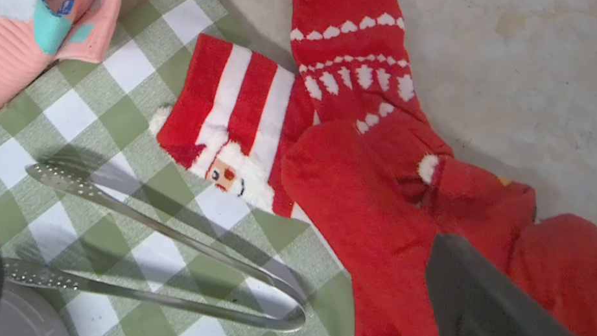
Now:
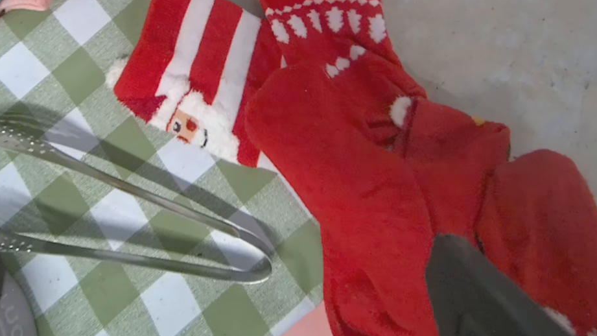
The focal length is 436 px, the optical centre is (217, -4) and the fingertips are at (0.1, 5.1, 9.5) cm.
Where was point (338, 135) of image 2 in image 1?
[369, 192]
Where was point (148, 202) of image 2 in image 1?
[186, 246]
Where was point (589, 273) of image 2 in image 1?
out of view
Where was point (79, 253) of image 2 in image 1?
[120, 293]
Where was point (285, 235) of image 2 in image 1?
[317, 286]
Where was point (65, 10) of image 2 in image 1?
[113, 60]
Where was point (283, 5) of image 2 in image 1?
[316, 62]
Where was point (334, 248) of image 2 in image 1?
[366, 302]
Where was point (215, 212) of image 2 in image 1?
[250, 259]
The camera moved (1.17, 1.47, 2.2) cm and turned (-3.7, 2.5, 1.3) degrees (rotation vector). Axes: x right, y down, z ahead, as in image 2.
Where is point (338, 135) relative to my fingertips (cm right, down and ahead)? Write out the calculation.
Match in image 1: (369, 192)
Lens distortion: small, but non-square pixels can throw off triangulation
Estimated depth ≈ 20.3 cm
Right of the camera ≈ 5.6 cm
Down from the camera ≈ 6.0 cm
Offset = (right, down, depth) - fingertips = (5.6, 6.0, 20.3) - (0.1, 5.1, 9.5) = (5.5, 0.9, 10.8) cm
Would closing now pinch that exact spot? no
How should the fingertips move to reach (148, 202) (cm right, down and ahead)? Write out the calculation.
Match in image 1: (186, 246)
Lens distortion: small
With the camera's turn undone = (186, 246) rotated by (3.7, -2.5, -1.3) degrees = (173, 212)
Parallax in x = 173 - 148 = 25 px
Pixels from centre = 173 - 217 = -44 px
Depth = (focal length × move right - pixels from centre × move ahead) / parallax = (436 × 1.17 - (-44) × 2.2) / 25 = (510.12 - (-96.8)) / 25 = 606.92 / 25 = 24.3 cm
Right of the camera ≈ -3.8 cm
Down from the camera ≈ 10.7 cm
Offset = (right, down, depth) - fingertips = (-3.8, 10.7, 24.3) - (0.1, 5.1, 9.5) = (-3.9, 5.6, 14.8) cm
Would closing now pinch that exact spot? no
